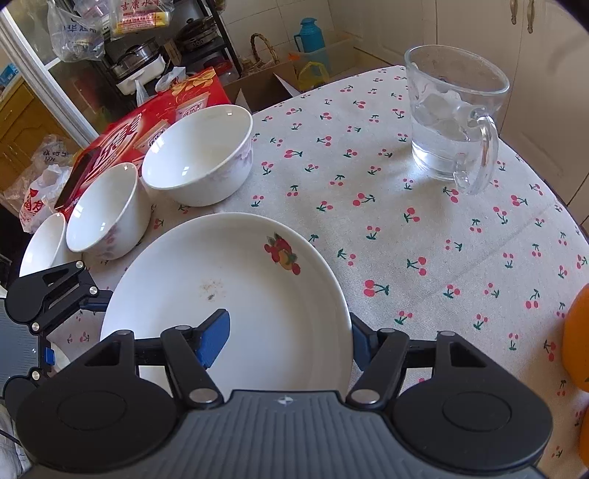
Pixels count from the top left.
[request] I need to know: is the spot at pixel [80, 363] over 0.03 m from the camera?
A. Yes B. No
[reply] A.
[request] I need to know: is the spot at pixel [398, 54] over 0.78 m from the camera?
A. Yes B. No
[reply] A.
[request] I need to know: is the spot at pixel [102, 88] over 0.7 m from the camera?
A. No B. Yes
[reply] B.
